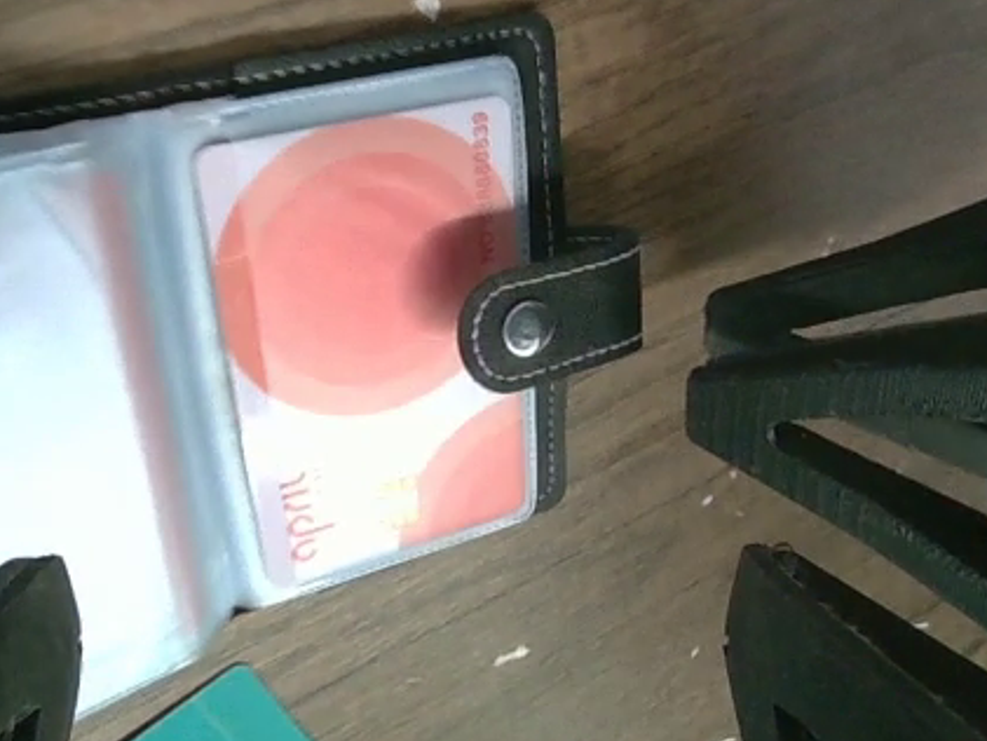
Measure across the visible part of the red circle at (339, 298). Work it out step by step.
Actual size ≈ 5.3 cm
Opposite edges: (287, 402), (429, 124)
Apparent size = √((429 - 287)² + (402 - 124)²) = 312 px
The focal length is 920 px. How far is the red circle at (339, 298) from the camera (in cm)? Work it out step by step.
Depth = focal length · actual size / apparent size = 920 · 5.3 / 312 = 15.6 cm
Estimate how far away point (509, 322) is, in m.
0.15
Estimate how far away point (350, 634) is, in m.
0.19
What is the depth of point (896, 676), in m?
0.07
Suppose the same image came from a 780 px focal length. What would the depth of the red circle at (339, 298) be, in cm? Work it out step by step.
Depth = focal length · actual size / apparent size = 780 · 5.3 / 312 = 13.2 cm
